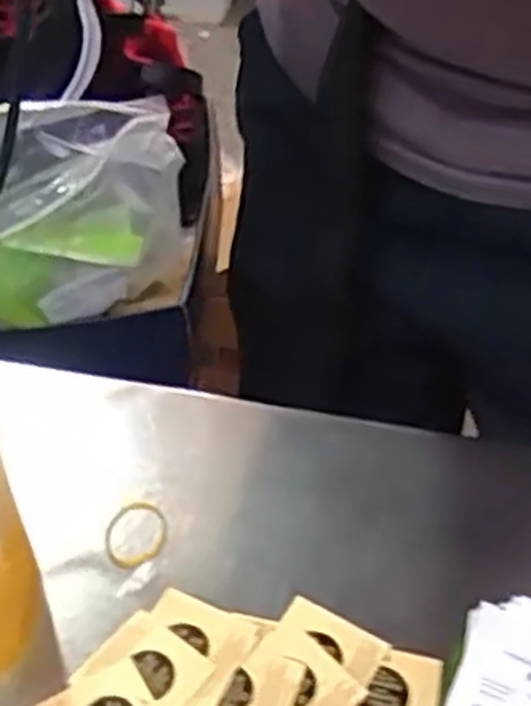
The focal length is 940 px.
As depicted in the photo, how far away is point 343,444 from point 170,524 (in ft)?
0.309

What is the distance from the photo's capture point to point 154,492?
0.428m

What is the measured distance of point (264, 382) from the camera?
1.955 ft

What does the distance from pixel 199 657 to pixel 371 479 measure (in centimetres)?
12.1

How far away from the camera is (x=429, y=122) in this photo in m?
0.460

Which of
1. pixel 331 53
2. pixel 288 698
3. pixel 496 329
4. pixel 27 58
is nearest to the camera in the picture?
pixel 288 698

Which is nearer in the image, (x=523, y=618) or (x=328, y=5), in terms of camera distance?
(x=523, y=618)

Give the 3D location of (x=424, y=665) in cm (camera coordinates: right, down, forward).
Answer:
(6.5, 12.8, 38.0)

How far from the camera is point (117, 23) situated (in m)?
0.656

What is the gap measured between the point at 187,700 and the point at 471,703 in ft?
0.354

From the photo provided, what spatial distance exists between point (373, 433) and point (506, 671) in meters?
0.142

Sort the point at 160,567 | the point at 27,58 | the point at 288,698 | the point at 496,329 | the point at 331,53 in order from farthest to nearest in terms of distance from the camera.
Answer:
the point at 27,58 > the point at 496,329 > the point at 331,53 > the point at 160,567 > the point at 288,698

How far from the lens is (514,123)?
1.462 ft

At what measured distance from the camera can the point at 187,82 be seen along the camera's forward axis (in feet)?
2.305

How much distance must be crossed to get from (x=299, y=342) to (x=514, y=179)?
0.143 m

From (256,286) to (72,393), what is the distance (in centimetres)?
21.1

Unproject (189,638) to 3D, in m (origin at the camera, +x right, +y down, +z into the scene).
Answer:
(-0.031, 0.119, 0.381)

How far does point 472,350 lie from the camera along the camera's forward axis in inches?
21.51

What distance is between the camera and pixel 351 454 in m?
0.454

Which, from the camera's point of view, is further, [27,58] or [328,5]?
[27,58]

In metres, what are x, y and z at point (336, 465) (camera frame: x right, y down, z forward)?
(0.033, 0.054, 0.449)

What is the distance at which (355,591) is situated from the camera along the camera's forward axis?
15.88 inches

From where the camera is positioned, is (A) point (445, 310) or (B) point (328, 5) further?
(A) point (445, 310)
